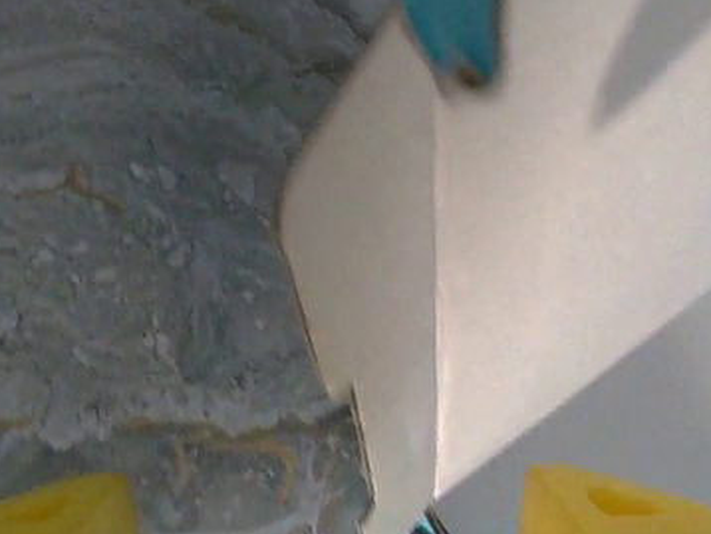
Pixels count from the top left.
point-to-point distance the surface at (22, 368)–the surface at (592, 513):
4.7 inches
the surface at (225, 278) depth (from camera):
6.8 inches
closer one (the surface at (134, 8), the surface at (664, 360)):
The surface at (134, 8)
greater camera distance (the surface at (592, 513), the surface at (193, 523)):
The surface at (193, 523)
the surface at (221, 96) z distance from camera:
6.5 inches
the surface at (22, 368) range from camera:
6.1 inches
